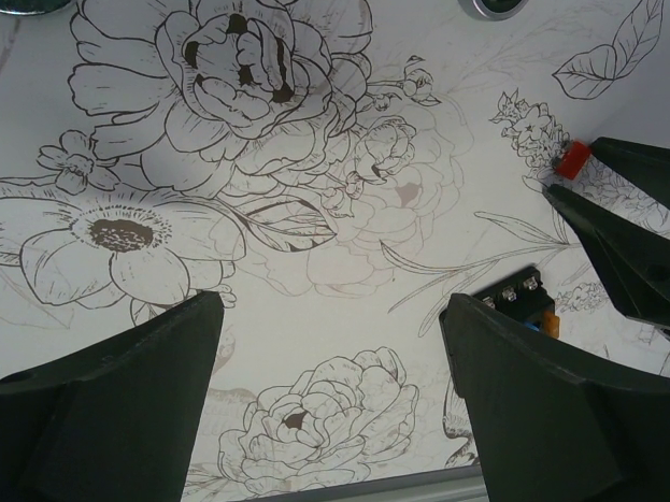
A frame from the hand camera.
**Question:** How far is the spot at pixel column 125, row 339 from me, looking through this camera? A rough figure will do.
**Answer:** 10 centimeters

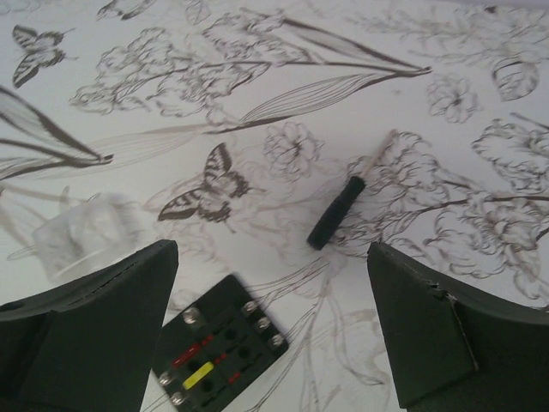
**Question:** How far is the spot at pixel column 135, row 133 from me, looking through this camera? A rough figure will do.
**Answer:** 32 centimeters

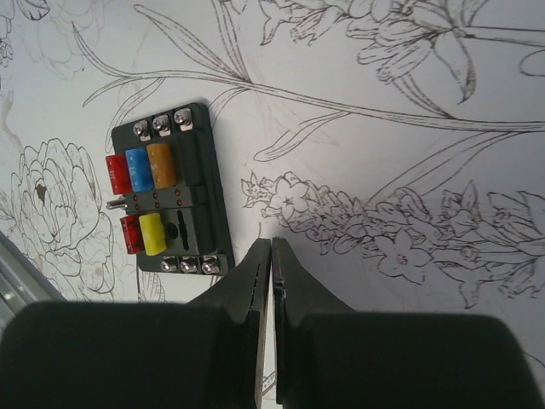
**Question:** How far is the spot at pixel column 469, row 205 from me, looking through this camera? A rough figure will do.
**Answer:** 11 centimeters

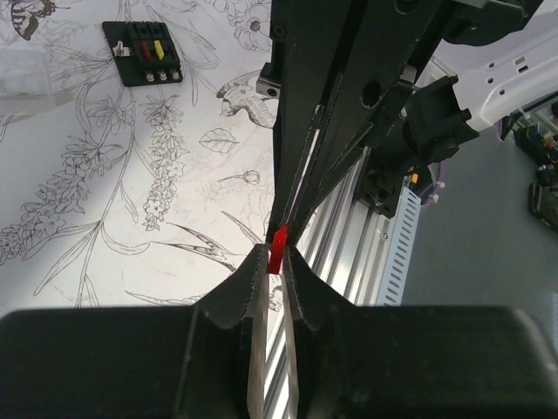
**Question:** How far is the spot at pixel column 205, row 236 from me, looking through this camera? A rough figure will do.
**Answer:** 38 centimeters

